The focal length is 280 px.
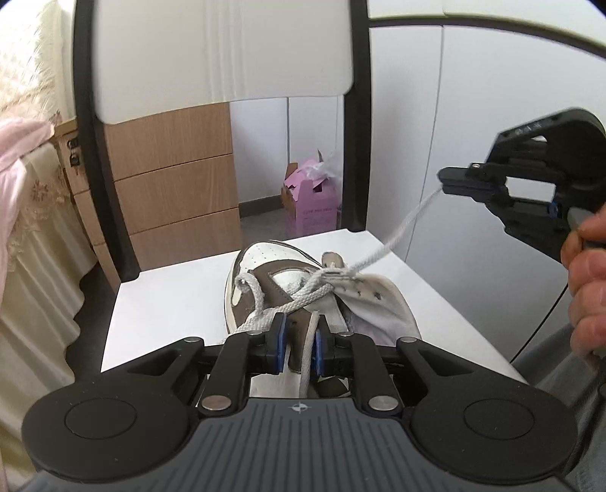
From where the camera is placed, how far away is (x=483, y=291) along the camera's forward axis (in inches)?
18.24

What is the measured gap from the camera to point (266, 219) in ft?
3.991

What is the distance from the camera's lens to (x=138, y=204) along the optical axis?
0.583m

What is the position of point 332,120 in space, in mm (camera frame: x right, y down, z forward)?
(101, -402, 789)

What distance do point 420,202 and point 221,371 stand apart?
1.933ft

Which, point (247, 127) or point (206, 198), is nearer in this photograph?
point (206, 198)

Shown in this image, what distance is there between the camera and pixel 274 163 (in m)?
1.169

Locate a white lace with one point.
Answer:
[397, 234]

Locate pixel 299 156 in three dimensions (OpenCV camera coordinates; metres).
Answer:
(0.001, -0.378, 1.069)

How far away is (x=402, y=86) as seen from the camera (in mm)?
498

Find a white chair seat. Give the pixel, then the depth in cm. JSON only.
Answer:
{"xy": [170, 303], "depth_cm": 27.9}

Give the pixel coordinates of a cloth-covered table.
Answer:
(34, 227)

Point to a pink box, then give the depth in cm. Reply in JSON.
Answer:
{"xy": [314, 204], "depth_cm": 82.5}

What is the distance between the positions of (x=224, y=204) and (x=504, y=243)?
62.4cm

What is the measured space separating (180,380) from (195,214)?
65.2cm

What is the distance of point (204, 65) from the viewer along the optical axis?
0.237 m

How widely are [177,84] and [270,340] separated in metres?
0.272

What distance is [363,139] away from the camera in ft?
1.091

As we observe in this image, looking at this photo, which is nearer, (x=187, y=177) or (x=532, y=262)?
(x=532, y=262)

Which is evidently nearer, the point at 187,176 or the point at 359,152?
the point at 359,152

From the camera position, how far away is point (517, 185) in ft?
1.127
